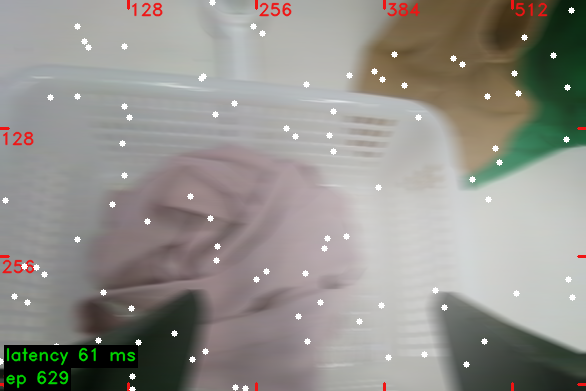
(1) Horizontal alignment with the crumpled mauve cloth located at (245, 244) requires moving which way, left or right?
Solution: Left
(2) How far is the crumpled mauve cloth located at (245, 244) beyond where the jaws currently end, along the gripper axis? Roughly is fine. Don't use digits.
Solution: One hundred twenty-seven millimetres
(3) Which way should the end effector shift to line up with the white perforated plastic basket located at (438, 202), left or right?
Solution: Right
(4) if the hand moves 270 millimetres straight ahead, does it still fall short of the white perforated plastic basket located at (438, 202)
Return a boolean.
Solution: False
